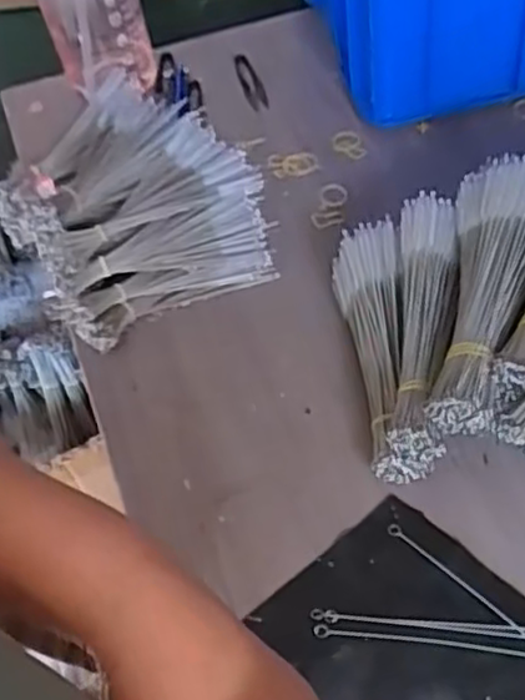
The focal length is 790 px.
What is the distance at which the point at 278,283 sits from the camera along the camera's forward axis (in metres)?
0.872

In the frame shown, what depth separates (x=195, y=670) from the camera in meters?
0.247

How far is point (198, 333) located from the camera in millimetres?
839

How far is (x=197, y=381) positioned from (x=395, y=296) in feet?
0.682

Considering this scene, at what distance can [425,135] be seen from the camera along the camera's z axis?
0.986 metres

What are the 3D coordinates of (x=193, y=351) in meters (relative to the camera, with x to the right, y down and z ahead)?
(-0.066, 0.006, 0.822)

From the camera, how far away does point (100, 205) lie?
0.889 meters

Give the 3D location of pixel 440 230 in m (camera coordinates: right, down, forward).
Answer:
(0.161, -0.103, 0.733)

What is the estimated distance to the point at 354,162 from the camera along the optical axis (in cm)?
97.6

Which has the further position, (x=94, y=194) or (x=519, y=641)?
(x=94, y=194)

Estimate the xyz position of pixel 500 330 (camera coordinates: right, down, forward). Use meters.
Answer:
(0.192, -0.015, 0.637)

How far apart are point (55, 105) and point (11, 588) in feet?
3.002

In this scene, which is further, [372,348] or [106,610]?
[372,348]

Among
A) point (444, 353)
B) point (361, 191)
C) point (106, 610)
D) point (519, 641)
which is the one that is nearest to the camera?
point (106, 610)

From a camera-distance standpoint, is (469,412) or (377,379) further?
(377,379)

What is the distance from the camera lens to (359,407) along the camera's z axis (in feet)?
2.438

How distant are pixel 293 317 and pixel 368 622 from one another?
1.113ft

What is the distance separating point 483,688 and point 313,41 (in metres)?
0.849

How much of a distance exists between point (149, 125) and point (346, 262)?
0.284 meters

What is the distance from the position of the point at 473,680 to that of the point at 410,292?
341mm

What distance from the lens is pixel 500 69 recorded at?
103.2cm

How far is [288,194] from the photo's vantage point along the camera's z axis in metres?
0.948

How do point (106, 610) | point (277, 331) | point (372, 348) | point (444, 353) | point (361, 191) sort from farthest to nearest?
1. point (361, 191)
2. point (277, 331)
3. point (372, 348)
4. point (444, 353)
5. point (106, 610)
